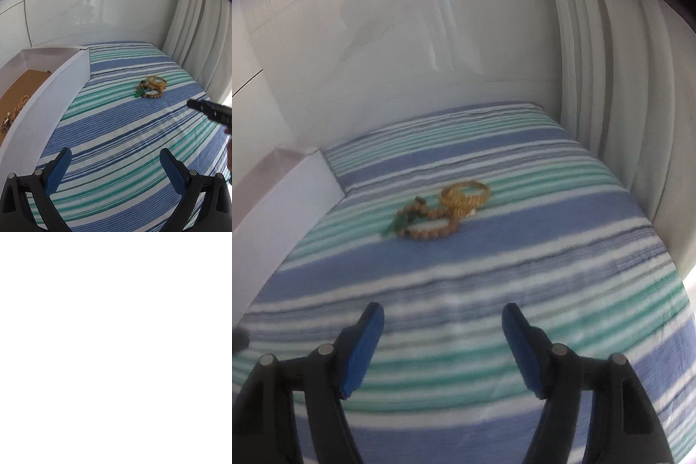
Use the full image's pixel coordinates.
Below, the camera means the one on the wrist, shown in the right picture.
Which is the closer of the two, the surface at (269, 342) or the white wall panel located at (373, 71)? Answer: Going with the surface at (269, 342).
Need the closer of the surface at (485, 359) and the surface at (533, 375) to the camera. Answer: The surface at (533, 375).
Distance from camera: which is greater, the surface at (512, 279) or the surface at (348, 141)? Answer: The more distant is the surface at (348, 141).
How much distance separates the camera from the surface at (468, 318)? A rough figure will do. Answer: Around 0.18 metres.
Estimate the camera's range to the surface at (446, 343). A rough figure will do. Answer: It's roughly 0.17 metres from the lens.
